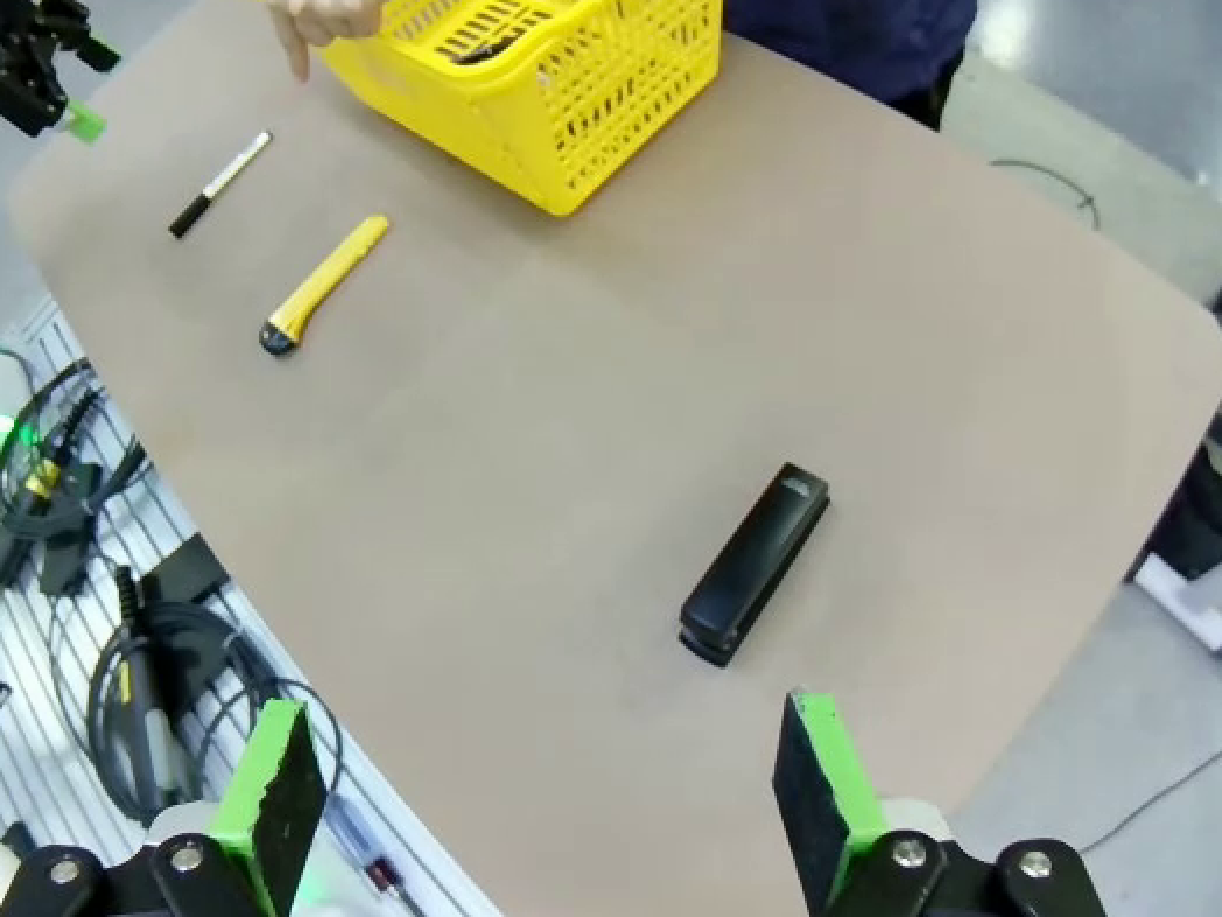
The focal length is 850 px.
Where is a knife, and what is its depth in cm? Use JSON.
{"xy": [327, 283], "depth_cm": 68.1}
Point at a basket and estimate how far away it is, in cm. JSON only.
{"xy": [607, 45], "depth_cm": 49.9}
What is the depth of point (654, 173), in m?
0.616
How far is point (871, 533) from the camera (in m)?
0.464
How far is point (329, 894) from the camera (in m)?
0.564
